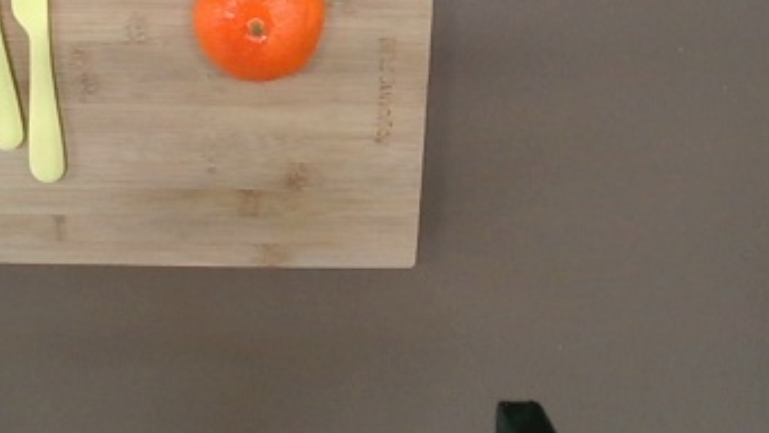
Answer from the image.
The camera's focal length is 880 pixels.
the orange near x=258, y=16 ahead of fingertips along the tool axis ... 12.7 inches
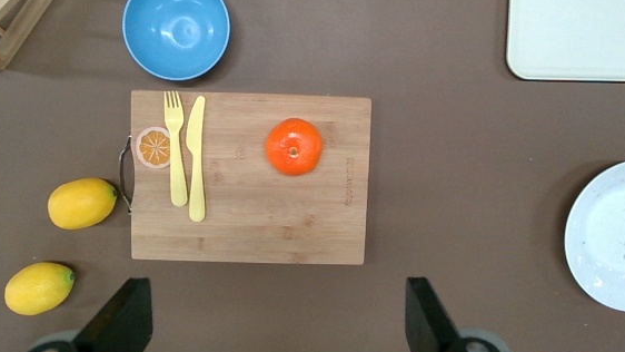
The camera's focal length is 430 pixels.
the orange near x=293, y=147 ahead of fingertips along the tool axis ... 15.1 inches
